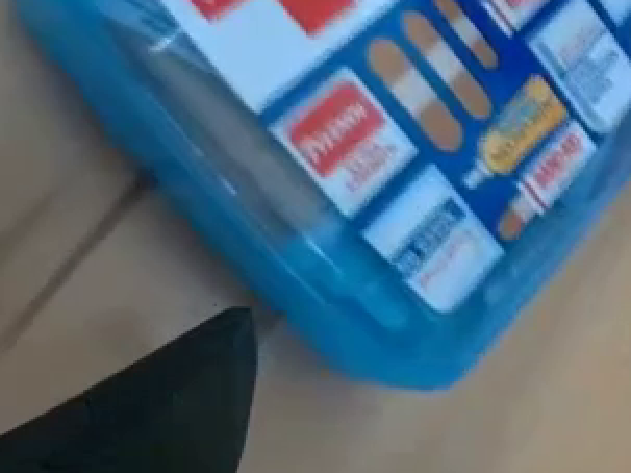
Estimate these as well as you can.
Between point (203, 311) and point (115, 40), the one that lies farther from the camera is point (203, 311).
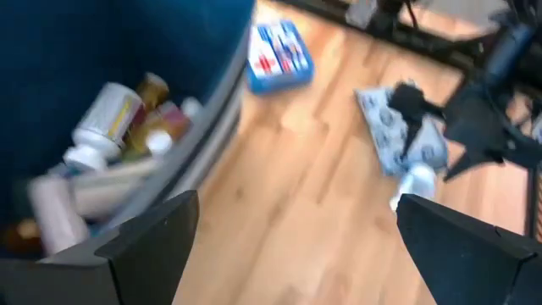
Between point (415, 54) and point (434, 134), the one that lies farther from the camera is point (415, 54).
